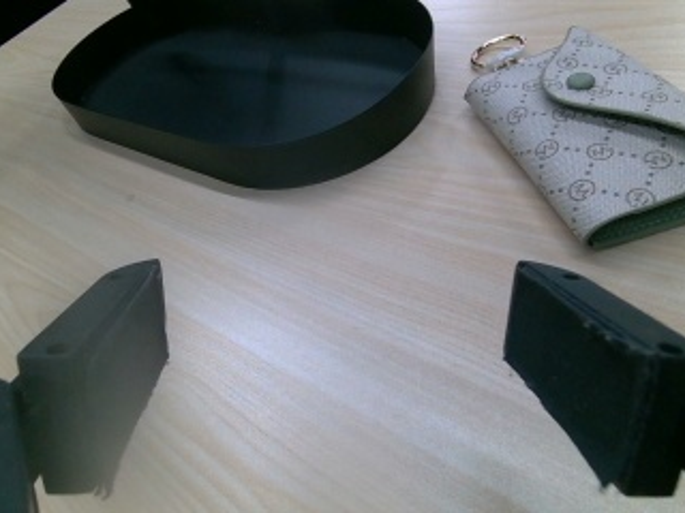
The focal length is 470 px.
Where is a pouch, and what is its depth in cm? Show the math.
Pixel: (634, 161)
Edges: (544, 193), (673, 87)
Size in pixels = sqrt((673 - 544)**2 + (193 - 87)**2) = 167 px
Physical size ~ 6.3 cm
Depth = focal length * physical size / size in pixels = 470 * 6.3 / 167 = 17.7 cm
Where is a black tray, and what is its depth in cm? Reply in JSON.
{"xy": [266, 90], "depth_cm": 30.3}
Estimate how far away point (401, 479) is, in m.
0.144
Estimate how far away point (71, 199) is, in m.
0.292
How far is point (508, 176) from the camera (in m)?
0.207
